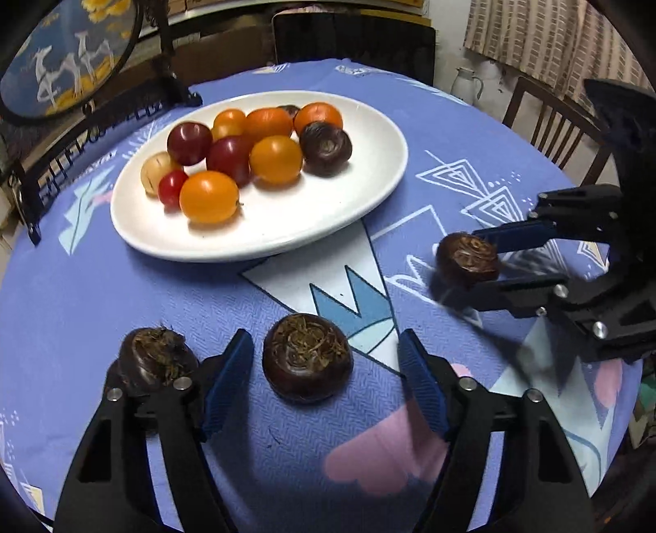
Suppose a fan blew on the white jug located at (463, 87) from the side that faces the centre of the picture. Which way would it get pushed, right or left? Right
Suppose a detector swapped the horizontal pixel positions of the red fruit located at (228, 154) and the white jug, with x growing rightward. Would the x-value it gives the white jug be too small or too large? Too small
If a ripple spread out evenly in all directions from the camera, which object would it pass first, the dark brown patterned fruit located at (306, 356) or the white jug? The dark brown patterned fruit
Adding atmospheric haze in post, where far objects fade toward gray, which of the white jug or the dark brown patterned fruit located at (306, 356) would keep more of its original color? The dark brown patterned fruit
